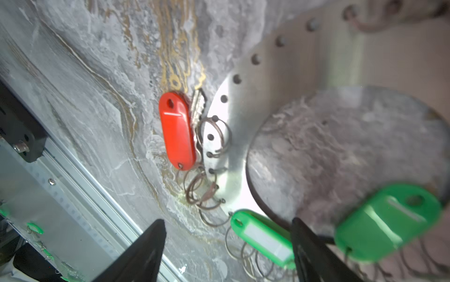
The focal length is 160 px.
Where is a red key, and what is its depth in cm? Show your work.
Position in the image: (177, 131)
Edge pixels: (171, 92), (183, 170)
Size in the image = sqrt((183 - 171)**2 + (170 - 92)**2) = 79 px
Real size ~ 5.1 cm
Depth = focal length * real size / size in the image = 160 * 5.1 / 79 = 10.3 cm
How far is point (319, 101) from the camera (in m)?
0.07
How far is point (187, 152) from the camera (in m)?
0.10
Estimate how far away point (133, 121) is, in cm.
11.6
